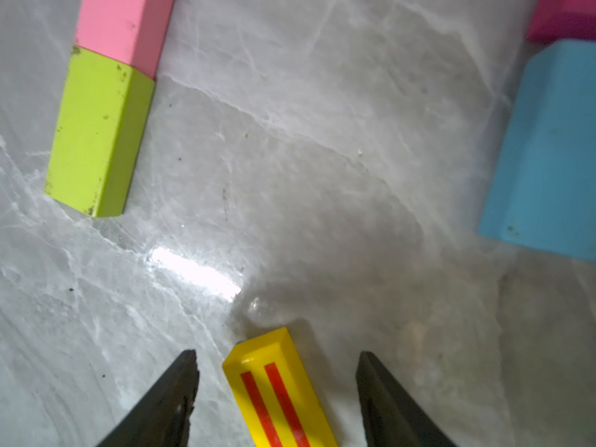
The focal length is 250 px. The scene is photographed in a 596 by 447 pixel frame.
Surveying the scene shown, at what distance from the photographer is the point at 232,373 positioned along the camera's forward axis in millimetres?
101

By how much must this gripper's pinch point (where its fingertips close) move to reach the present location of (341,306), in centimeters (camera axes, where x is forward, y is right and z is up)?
(1.4, 2.5, 1.7)

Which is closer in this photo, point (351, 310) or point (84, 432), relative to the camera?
point (351, 310)

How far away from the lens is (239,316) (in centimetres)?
11.4

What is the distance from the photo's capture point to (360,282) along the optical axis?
107 millimetres

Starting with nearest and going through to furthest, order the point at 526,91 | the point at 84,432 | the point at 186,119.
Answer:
the point at 526,91 → the point at 186,119 → the point at 84,432

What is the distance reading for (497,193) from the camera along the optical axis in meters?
0.091

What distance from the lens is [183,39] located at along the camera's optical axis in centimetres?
10.5

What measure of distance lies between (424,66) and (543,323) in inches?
3.90

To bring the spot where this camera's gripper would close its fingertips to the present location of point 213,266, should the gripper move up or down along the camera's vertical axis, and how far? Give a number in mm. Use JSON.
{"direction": "up", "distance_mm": 32}

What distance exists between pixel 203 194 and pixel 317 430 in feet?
0.338

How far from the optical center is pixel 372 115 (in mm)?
100

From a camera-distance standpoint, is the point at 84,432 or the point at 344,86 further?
the point at 84,432

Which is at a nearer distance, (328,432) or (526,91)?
(526,91)

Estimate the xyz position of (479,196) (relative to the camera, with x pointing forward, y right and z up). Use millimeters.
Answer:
(99, 67, 9)

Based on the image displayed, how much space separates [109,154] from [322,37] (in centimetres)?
9.7

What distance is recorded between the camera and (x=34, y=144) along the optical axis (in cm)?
11.8

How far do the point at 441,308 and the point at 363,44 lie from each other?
0.329 feet

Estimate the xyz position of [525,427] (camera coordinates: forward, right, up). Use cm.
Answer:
(10.5, 8.8, -7.4)

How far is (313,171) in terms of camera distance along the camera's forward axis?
4.11 inches

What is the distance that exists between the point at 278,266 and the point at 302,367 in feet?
0.139

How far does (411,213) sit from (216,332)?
9.9 centimetres

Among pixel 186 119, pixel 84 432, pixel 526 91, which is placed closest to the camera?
pixel 526 91

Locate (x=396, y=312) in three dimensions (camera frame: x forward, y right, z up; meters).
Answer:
(0.106, 0.039, -0.034)

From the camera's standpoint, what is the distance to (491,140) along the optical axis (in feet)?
0.317

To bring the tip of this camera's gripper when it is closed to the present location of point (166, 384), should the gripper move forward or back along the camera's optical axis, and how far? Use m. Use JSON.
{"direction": "back", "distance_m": 0.023}

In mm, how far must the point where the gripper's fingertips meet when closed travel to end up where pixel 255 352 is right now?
12
